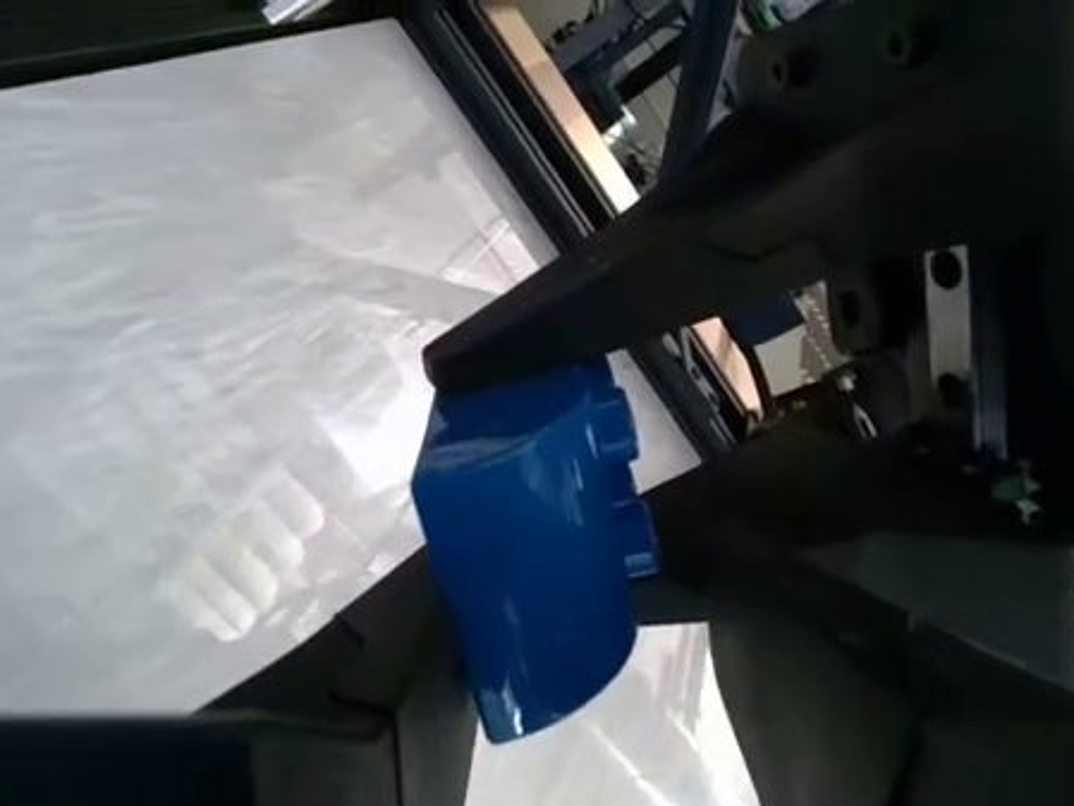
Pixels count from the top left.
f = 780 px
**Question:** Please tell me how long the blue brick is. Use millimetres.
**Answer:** 45mm

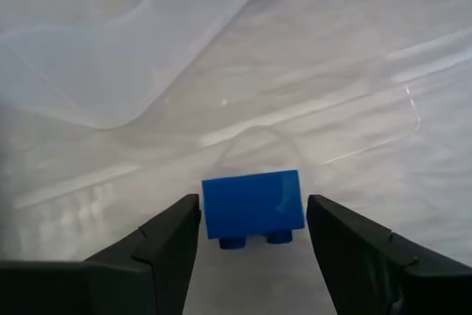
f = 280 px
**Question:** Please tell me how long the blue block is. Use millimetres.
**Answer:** 35mm

